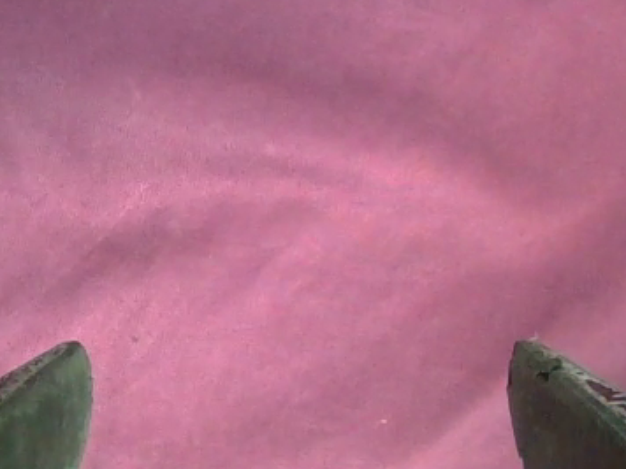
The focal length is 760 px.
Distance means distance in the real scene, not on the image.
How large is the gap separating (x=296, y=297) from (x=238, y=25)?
0.273ft

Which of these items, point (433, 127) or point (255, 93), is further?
point (433, 127)

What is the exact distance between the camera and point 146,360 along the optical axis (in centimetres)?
22.3

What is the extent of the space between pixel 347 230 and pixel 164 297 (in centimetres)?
6.0

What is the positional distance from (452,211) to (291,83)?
0.071 meters

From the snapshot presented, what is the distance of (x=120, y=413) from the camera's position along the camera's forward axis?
22.4 centimetres

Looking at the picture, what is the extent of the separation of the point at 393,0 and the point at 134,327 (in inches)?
4.86

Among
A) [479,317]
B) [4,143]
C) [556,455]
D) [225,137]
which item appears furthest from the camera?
[479,317]

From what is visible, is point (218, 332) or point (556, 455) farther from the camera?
point (218, 332)

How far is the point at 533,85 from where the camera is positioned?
0.253 meters

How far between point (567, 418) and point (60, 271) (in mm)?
145

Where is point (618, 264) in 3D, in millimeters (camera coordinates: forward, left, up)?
(284, -114, -11)

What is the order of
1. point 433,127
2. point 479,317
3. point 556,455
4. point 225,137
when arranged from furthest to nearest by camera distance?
1. point 479,317
2. point 433,127
3. point 225,137
4. point 556,455

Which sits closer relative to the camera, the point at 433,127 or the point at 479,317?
the point at 433,127

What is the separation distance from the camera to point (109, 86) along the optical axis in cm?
20.3

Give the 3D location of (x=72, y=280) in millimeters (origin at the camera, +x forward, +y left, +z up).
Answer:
(210, 67, -13)

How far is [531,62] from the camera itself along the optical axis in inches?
9.88

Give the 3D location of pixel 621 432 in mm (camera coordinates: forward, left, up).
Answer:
(96, -39, -25)

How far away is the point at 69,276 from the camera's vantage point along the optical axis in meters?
0.210

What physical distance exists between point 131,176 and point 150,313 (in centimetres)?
4.1

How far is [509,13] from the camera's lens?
0.244 metres

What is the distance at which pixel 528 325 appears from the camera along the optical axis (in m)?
0.274

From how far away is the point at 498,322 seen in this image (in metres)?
0.269
